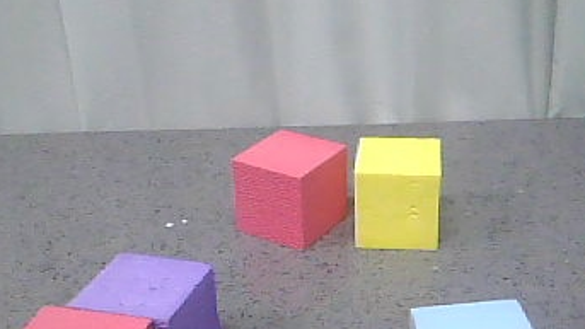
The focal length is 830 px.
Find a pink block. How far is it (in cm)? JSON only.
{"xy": [290, 179], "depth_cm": 57.6}
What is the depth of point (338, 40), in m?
0.76
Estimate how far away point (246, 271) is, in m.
0.58
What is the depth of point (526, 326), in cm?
42.9
